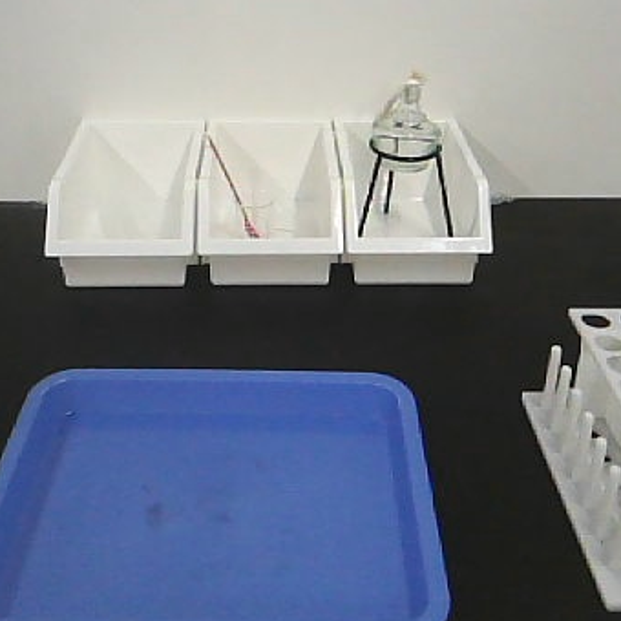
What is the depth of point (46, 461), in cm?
73.0
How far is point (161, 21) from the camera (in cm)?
107.1
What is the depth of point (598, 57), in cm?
110.4
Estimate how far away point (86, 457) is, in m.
0.745
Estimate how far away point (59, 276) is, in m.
0.985
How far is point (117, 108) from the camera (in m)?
1.117
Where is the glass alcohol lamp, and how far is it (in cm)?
(400, 136), 102.7 cm
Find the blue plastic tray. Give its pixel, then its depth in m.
(103, 479), 0.727 m
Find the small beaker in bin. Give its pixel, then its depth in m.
(249, 216), 1.071 m
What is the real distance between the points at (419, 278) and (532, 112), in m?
0.291
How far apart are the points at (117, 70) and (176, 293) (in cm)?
29.5
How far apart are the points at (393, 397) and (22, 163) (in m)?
0.597
